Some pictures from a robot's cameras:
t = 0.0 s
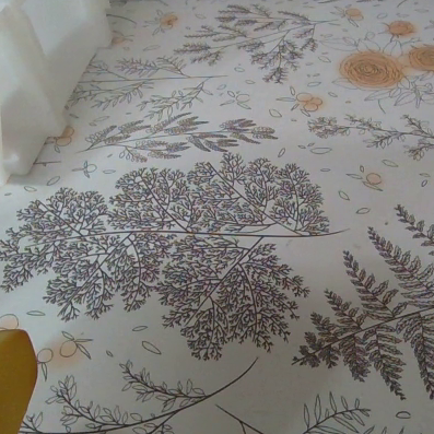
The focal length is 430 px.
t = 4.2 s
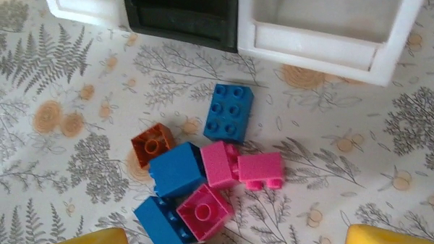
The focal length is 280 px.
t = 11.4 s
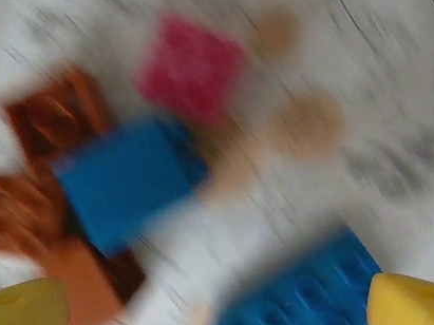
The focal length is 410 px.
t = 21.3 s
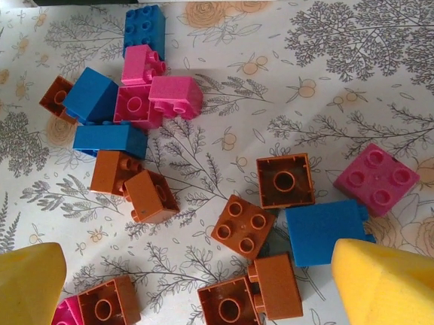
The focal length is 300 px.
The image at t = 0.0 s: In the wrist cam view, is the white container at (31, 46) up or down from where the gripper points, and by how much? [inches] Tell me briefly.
About 1.8 inches up.

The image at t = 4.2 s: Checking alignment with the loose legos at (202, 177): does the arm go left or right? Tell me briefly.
Going by the photo, left.

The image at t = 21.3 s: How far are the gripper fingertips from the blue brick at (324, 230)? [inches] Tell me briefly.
3.8 inches away.

